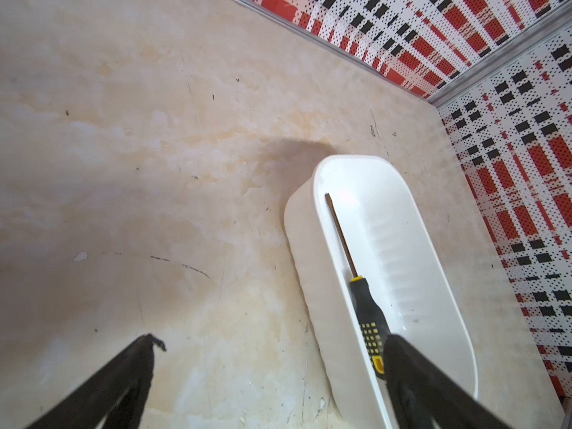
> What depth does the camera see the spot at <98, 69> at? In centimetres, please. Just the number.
19.0
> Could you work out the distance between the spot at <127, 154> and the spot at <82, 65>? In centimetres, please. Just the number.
8.0
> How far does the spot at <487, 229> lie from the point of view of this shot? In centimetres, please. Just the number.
61.2
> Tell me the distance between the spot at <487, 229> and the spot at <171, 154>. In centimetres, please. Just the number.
71.0
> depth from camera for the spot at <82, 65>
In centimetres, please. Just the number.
18.2
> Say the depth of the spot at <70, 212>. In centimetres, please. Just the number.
14.8
